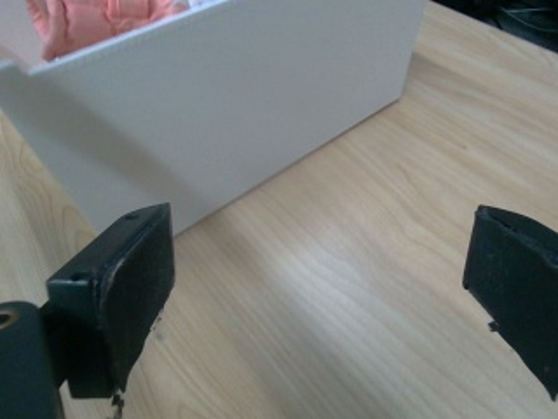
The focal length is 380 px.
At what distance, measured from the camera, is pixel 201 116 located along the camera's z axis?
0.216 meters

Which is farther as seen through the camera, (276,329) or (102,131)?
(276,329)

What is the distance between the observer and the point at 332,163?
1.010ft

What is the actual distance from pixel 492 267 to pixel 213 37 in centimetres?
16.4

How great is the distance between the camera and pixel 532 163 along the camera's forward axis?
0.989 ft

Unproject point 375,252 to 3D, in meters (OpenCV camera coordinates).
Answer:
(0.066, 0.029, 0.257)

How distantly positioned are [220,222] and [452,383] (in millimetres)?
177

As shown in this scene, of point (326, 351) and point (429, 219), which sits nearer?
point (326, 351)

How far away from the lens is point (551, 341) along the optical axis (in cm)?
6.7

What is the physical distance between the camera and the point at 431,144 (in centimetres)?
31.8

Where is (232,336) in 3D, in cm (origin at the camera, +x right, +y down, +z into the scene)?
(-2.7, 7.6, 22.7)

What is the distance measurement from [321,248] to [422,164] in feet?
0.379

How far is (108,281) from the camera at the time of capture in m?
0.065

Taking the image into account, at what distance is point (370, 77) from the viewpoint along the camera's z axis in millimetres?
297

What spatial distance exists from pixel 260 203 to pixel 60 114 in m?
0.151

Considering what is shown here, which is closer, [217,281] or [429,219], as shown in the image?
[217,281]

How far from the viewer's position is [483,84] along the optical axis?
36.5cm
